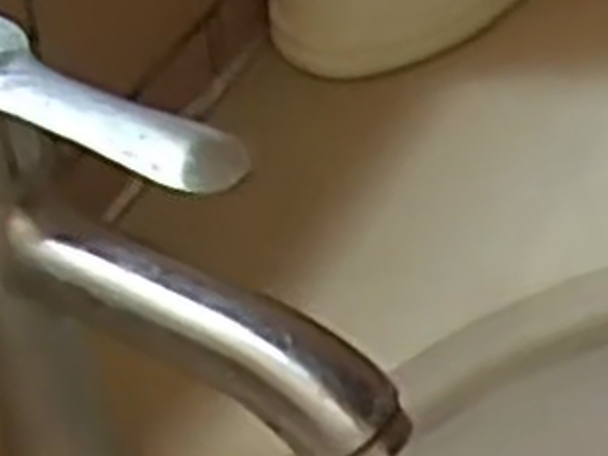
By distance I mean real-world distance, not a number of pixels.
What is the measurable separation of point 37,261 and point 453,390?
19.3cm

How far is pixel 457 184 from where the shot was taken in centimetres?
54.3

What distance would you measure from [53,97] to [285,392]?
8.2 cm

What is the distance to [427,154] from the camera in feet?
1.84

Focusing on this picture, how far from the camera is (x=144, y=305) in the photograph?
1.105ft

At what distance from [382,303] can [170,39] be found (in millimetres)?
131

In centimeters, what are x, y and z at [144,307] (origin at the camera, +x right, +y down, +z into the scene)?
(-3.7, 1.8, 33.7)

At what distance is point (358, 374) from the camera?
1.068ft

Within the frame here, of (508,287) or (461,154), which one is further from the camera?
(461,154)

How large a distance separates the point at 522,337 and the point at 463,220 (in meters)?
0.05

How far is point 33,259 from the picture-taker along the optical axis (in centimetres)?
34.2

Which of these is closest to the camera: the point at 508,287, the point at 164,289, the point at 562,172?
the point at 164,289

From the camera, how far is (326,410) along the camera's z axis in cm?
32.4

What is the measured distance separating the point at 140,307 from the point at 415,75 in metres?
0.28

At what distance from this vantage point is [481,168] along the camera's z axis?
552mm

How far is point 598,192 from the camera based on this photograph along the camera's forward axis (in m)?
0.54

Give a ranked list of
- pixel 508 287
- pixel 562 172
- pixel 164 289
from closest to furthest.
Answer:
pixel 164 289, pixel 508 287, pixel 562 172

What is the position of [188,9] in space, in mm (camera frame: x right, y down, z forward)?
(-42, -81, 542)

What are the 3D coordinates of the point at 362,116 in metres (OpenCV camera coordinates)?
(0.023, -0.045, 0.590)

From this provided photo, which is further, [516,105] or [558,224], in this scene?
[516,105]

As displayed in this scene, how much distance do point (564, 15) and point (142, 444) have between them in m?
0.28

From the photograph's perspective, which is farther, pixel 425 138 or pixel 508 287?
pixel 425 138

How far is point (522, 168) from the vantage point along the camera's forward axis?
1.813 feet
